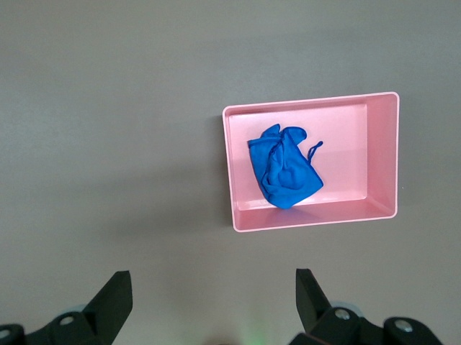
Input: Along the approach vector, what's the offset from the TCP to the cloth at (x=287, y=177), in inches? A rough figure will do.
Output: 17 in from the fingertips.
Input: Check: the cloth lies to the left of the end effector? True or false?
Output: False
